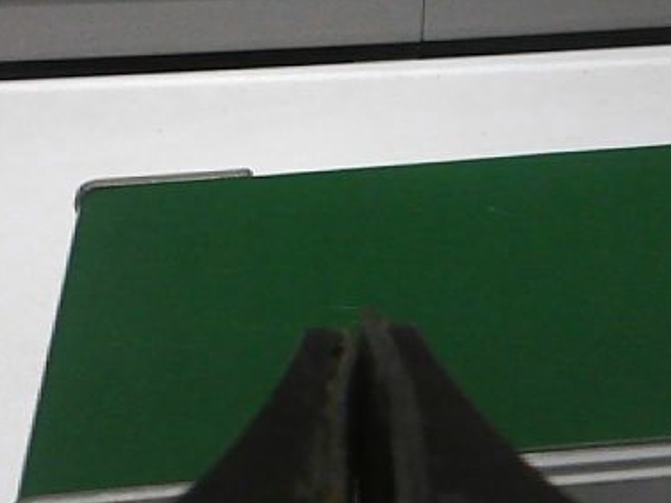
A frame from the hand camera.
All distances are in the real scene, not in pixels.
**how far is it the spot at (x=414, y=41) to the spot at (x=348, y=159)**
about 4.8 in

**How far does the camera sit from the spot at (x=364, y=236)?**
about 14.7 in

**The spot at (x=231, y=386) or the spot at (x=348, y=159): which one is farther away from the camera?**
the spot at (x=348, y=159)

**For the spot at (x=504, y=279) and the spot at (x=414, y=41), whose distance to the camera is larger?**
the spot at (x=414, y=41)

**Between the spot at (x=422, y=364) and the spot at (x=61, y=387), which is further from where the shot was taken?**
the spot at (x=61, y=387)

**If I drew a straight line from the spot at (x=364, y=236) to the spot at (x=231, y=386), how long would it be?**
about 3.5 in

